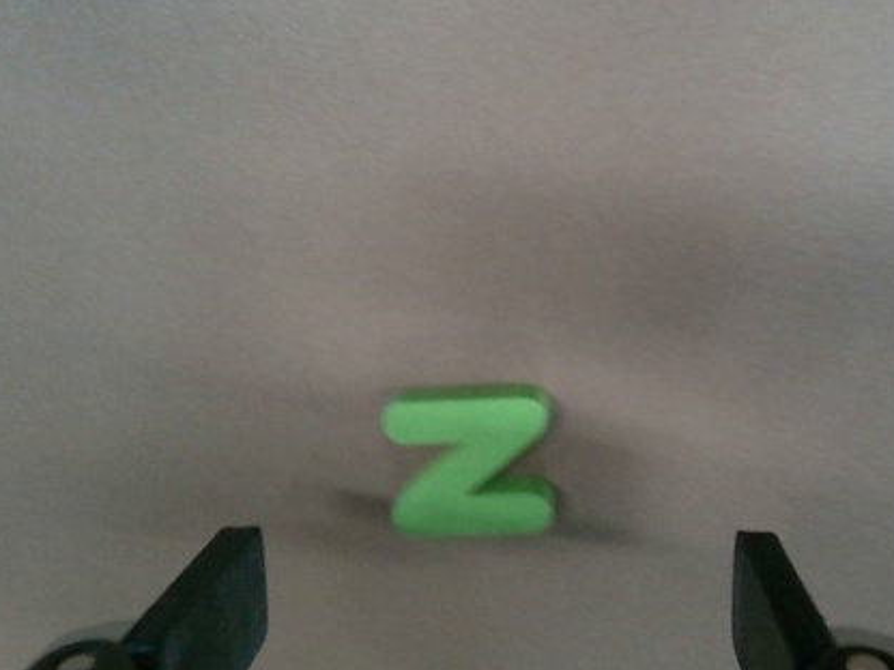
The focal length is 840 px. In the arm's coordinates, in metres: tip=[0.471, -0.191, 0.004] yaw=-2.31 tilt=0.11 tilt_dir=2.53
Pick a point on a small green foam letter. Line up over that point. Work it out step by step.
Small green foam letter: at (465, 494)
Spot straight below the gripper: (501, 543)
Gap right in the image ~ -0.006 m
Gap up in the image ~ 0.016 m
Image right, in the arm's axes = (cos(yaw), sin(yaw)) = (cos(-2.31), sin(-2.31)) = (-0.674, -0.739)
Image up, in the arm's axes = (-sin(yaw), cos(yaw)) = (0.739, -0.674)
Move = gap right * image right + gap up * image up = -0.006 * (-0.674, -0.739) + 0.016 * (0.739, -0.674) = (0.016, -0.006) m
Goal = tip + move = (0.471, -0.191) + (0.016, -0.006) = (0.487, -0.197) m
Length of the move = sqrt(0.016**2 + (-0.006)**2) = 0.017 m
Lined up before moving (within 0.02 m)? 0.017 < 0.02, so yes
